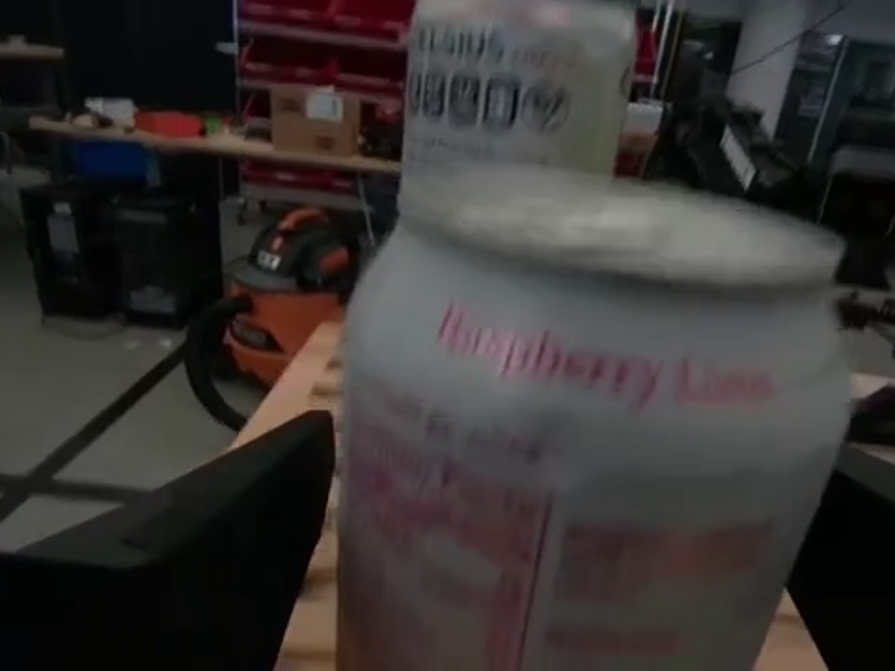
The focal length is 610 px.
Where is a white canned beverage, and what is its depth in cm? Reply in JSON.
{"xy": [597, 383], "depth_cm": 5.5}
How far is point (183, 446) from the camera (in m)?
1.815
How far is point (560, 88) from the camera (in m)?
0.135
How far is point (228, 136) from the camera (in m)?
2.448
